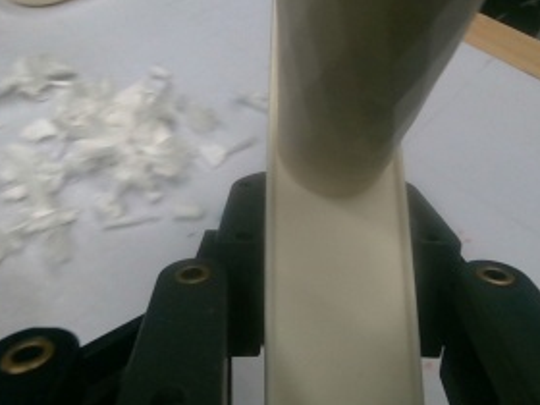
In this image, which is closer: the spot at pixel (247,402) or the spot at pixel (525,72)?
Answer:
The spot at pixel (247,402) is closest.
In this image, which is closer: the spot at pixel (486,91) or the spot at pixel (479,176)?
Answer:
The spot at pixel (479,176) is closest.
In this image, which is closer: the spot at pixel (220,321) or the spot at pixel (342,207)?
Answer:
The spot at pixel (220,321) is closest.
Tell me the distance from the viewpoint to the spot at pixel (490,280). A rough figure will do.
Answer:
69 mm or so.
